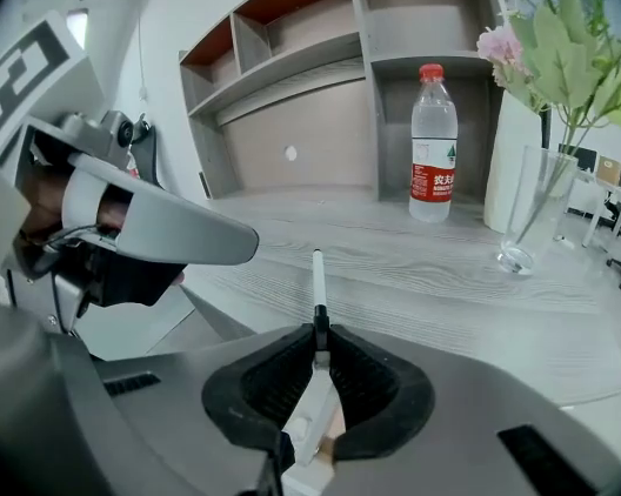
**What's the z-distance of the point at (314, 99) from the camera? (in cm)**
I'd say 39.7 centimetres.

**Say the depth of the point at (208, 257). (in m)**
The camera is 0.087 metres from the point at (208, 257).

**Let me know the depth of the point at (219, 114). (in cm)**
It's roughly 54.3 centimetres from the lens.

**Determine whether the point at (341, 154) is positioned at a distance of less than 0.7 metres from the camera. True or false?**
true

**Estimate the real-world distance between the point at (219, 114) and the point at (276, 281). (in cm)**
It's about 72.3 centimetres.

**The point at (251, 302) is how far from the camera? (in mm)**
173 millimetres or so.

